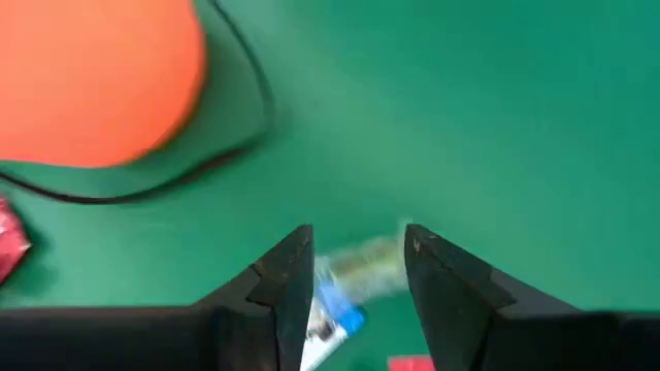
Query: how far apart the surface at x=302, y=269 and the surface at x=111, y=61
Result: 155 mm
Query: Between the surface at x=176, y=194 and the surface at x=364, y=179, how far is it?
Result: 136 mm
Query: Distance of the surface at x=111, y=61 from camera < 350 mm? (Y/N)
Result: Y
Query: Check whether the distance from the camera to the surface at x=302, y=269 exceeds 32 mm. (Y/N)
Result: Y
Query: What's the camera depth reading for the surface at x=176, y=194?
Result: 242 mm
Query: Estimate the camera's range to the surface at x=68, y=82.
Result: 154 mm
